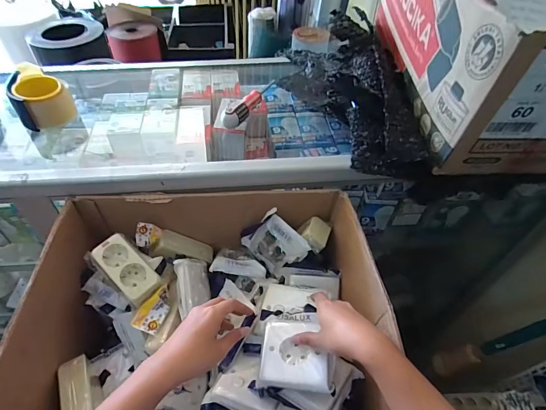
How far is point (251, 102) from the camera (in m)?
0.604
